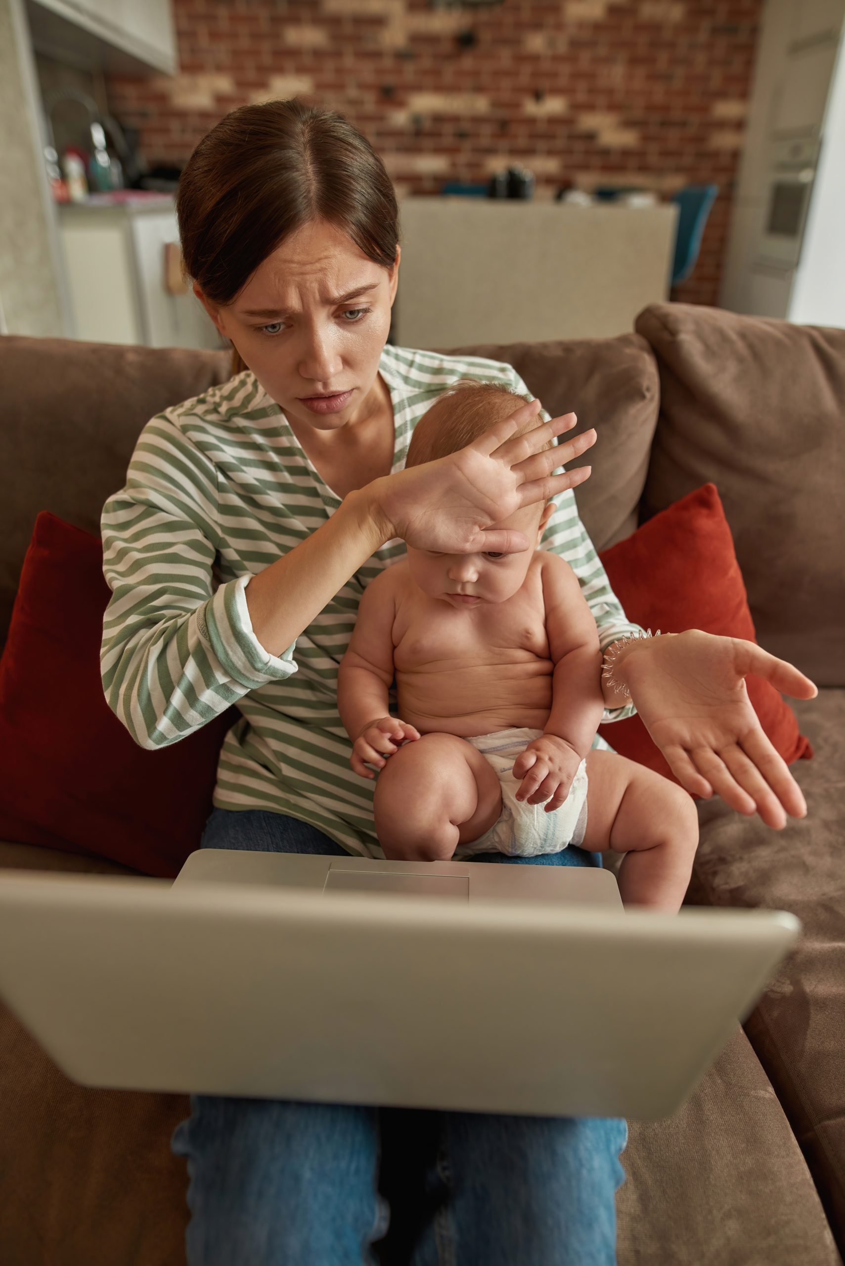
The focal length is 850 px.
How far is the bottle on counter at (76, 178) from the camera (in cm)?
376.2
